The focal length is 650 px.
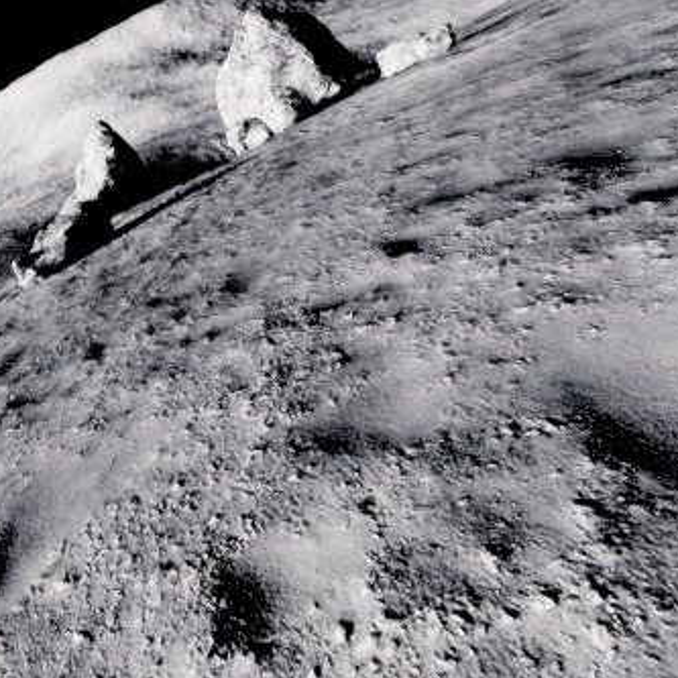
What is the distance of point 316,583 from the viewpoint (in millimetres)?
2886

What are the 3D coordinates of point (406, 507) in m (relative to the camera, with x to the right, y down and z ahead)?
(0.32, 0.81, 3.05)

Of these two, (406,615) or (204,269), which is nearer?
(406,615)

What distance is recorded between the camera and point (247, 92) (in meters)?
33.8

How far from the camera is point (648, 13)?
36.0 ft

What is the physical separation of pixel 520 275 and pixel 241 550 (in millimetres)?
2733

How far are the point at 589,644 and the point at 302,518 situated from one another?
162 cm

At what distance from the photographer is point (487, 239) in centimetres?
556

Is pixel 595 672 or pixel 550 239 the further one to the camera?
pixel 550 239

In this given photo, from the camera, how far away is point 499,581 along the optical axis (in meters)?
2.46

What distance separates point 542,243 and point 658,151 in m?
1.55

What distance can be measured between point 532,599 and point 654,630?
17.1 inches

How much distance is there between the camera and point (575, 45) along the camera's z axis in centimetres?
1142

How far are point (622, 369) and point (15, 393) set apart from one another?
283 inches

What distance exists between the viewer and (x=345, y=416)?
402cm

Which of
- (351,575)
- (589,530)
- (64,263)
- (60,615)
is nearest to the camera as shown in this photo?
(589,530)

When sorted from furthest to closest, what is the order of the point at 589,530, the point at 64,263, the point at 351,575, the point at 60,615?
the point at 64,263 > the point at 60,615 > the point at 351,575 > the point at 589,530

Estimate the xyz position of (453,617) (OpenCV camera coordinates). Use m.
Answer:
(0.44, 1.07, 2.41)

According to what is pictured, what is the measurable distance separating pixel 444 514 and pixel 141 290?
8.17 meters

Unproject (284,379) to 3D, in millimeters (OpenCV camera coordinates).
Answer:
(-404, 320, 4893)

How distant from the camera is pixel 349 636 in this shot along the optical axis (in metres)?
2.55

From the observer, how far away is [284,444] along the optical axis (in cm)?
405

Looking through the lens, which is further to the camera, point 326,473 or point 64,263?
point 64,263
